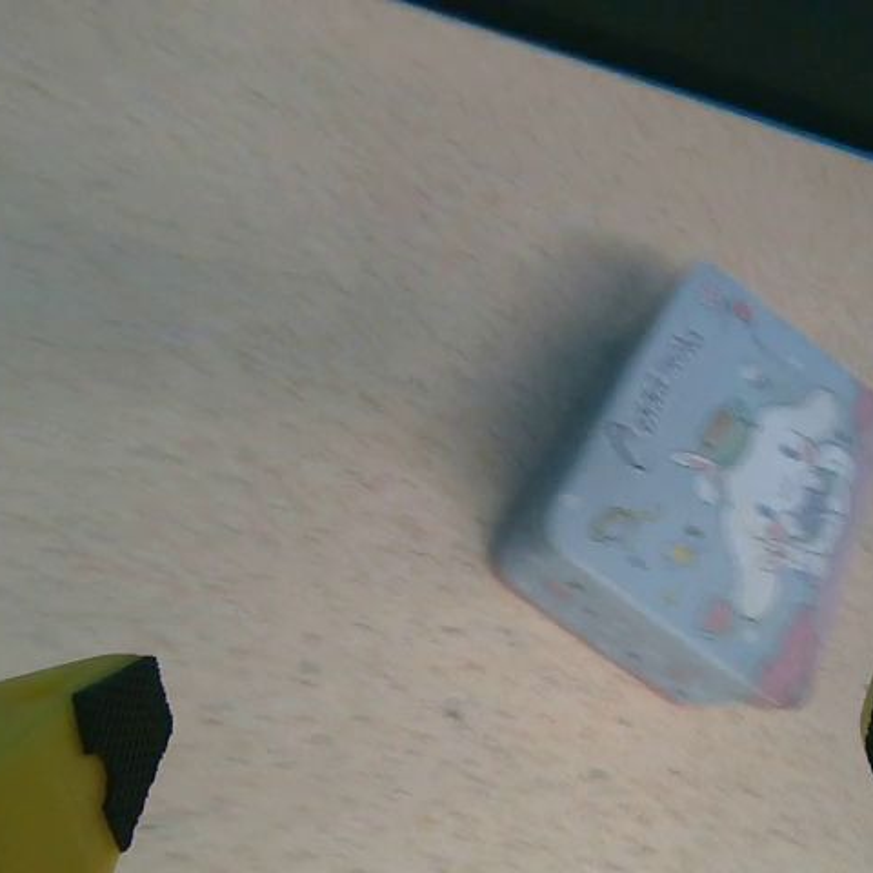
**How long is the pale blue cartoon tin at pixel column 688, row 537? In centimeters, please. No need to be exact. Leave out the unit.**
18

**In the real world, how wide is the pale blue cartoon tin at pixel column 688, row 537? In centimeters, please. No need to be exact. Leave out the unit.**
13

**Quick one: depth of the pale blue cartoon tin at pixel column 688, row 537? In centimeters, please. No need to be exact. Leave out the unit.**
29

